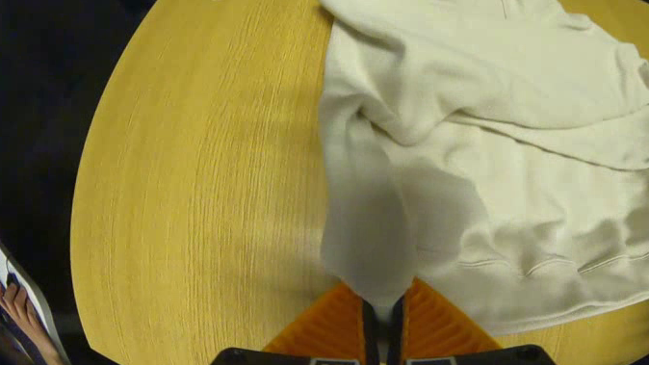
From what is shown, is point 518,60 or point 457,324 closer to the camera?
point 457,324

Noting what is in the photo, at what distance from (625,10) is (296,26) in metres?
0.489

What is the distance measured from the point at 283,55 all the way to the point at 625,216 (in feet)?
1.133

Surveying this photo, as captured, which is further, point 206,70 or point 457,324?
point 206,70

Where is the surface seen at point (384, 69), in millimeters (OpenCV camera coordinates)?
(44, -98, 218)

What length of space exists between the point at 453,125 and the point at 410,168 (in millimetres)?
55

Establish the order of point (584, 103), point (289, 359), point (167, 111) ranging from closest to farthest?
1. point (289, 359)
2. point (584, 103)
3. point (167, 111)

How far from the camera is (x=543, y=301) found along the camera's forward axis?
152mm

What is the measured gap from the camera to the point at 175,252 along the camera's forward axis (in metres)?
0.234

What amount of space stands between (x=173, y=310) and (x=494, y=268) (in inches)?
9.99

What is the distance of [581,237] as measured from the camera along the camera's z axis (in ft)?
0.554

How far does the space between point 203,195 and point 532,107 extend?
10.95 inches

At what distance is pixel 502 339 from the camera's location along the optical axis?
17.5 centimetres

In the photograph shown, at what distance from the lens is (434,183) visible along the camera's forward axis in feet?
0.620

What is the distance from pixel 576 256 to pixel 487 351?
16.7 centimetres

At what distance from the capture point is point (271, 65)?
0.262m

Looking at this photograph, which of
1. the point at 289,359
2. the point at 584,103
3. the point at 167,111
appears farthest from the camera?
the point at 167,111

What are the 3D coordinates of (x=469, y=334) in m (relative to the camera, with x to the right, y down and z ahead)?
(0.046, 0.062, 0.086)

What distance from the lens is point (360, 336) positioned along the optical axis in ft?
0.305

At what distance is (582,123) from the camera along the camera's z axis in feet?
0.622

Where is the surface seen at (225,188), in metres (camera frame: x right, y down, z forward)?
(-0.079, 0.006, 0.239)

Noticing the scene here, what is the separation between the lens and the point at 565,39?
0.213 metres

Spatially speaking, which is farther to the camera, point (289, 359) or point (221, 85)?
point (221, 85)
